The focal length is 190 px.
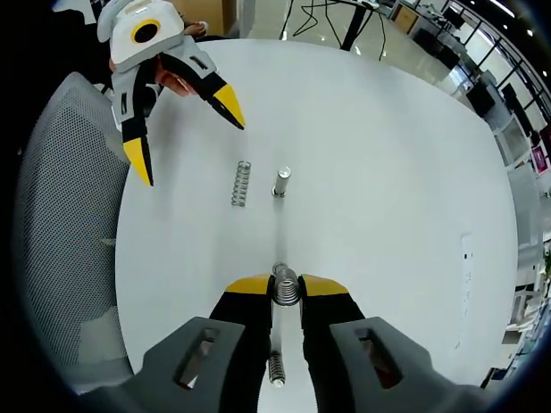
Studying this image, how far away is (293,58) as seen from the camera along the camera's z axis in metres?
0.311

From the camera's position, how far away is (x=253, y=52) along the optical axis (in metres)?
0.310

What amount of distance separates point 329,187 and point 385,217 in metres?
0.092

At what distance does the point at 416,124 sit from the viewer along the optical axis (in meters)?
0.298

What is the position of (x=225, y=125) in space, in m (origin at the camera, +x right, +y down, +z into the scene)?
(-0.072, -0.117, 0.249)

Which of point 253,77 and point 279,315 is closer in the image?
point 279,315

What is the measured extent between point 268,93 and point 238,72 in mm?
86

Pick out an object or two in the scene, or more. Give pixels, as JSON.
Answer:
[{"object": "held spring", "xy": [287, 285]}]

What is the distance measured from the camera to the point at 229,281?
0.189 metres

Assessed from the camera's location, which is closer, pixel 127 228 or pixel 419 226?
pixel 127 228

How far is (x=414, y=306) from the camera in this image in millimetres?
195

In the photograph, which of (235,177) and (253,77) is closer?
(235,177)

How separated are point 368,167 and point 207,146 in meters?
0.232

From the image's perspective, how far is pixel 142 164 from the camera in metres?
0.136

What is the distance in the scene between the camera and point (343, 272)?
0.670ft

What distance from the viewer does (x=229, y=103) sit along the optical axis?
0.161m

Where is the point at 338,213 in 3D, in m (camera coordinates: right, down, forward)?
(0.079, 0.009, 0.226)

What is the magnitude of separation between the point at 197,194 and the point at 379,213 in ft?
0.779
